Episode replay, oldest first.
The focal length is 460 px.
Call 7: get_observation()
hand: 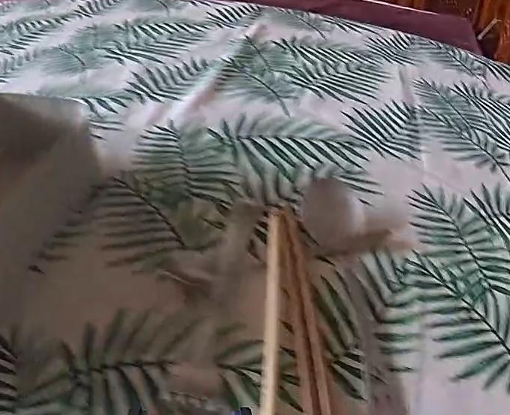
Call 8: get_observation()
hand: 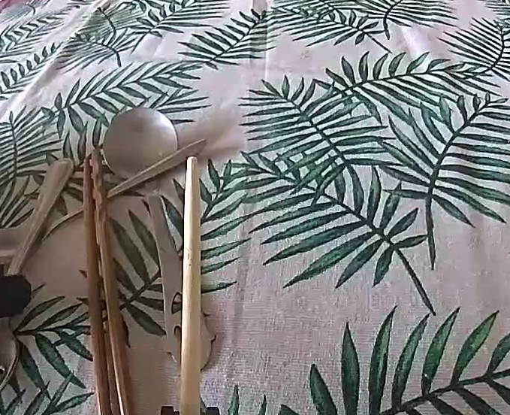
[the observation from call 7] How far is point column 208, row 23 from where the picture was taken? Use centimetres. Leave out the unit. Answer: 56.2
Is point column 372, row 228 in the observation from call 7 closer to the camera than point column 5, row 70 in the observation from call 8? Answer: yes
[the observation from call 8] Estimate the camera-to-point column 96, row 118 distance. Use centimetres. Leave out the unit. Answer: 30.3
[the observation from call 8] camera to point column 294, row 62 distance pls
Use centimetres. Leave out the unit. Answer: 31.8
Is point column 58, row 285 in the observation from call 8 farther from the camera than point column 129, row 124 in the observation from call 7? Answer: no
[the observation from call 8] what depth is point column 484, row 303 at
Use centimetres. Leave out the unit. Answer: 17.3
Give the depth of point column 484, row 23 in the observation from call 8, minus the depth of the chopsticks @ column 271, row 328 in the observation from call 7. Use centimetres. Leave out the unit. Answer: 12.0
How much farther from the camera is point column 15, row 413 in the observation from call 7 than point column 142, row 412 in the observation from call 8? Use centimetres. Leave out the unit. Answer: 2.7
